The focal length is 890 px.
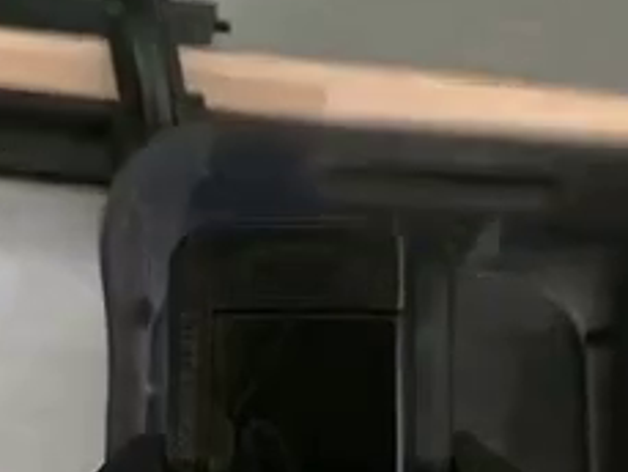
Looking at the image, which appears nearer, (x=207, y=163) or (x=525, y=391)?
(x=207, y=163)

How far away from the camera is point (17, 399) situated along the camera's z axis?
0.230m

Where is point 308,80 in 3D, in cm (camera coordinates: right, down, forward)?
(-0.2, -4.3, 25.8)

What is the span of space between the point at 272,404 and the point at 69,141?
0.548 feet

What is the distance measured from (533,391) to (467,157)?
0.089m

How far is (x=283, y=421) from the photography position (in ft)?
0.295

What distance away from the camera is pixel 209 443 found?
8.9cm

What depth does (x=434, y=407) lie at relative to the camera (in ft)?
0.305

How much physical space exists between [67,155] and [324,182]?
8.8 cm

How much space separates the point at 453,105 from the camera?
0.265 metres

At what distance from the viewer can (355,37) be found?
1.302 meters

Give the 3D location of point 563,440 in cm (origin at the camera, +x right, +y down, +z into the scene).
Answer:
(6.9, 5.7, 24.9)

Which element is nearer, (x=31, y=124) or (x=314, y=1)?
(x=31, y=124)

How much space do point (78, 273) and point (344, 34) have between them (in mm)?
1103

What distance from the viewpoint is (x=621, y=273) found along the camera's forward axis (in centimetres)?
25.7

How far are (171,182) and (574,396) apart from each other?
0.139 metres

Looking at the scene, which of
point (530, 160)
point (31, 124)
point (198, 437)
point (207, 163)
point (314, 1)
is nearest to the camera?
point (198, 437)

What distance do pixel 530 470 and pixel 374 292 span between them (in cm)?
17.2

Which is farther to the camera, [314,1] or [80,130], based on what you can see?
[314,1]

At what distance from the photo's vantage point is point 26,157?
23.7 cm

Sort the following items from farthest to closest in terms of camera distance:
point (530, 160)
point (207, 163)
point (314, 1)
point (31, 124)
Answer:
point (314, 1) → point (31, 124) → point (530, 160) → point (207, 163)

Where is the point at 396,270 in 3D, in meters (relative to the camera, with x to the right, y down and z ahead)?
(0.008, 0.004, 0.094)

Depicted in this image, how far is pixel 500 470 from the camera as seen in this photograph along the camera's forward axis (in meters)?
0.095
